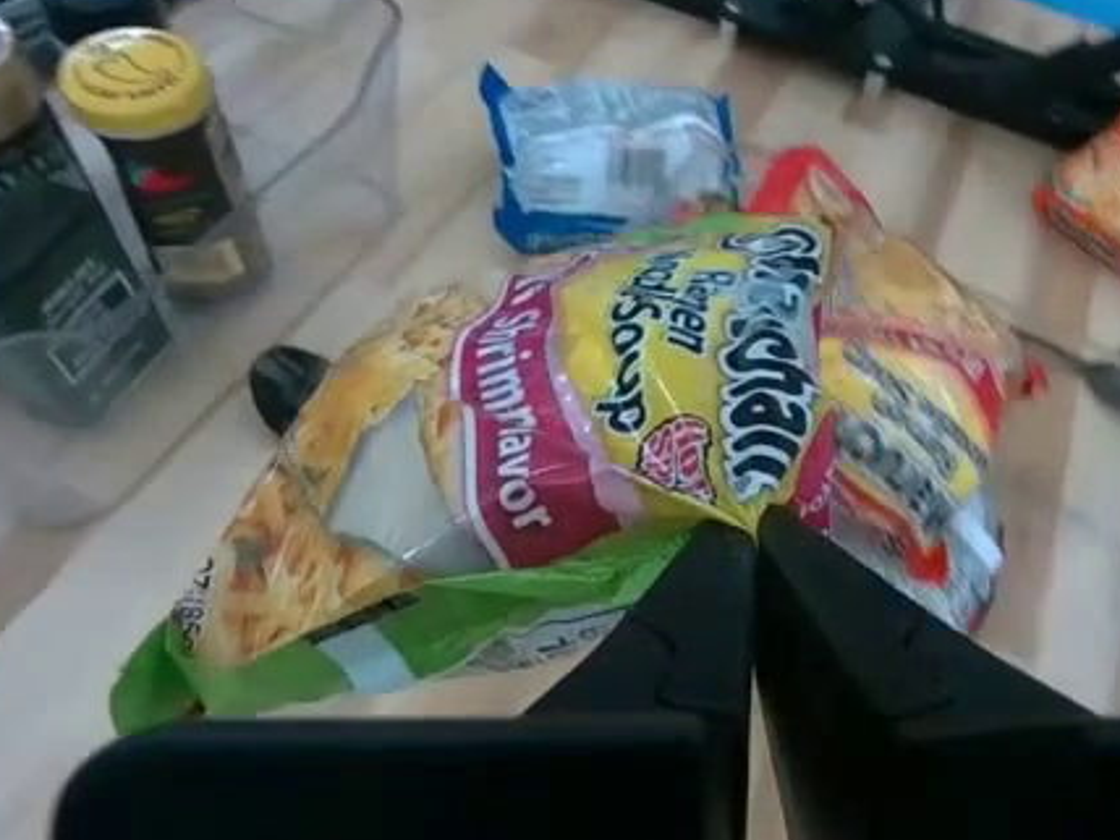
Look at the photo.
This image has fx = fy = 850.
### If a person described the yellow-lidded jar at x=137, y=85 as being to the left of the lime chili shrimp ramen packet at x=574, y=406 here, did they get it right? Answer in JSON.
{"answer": "yes"}

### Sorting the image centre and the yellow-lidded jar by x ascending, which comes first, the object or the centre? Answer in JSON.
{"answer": "the object"}

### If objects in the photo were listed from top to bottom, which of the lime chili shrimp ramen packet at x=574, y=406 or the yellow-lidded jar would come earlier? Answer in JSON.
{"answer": "the yellow-lidded jar"}

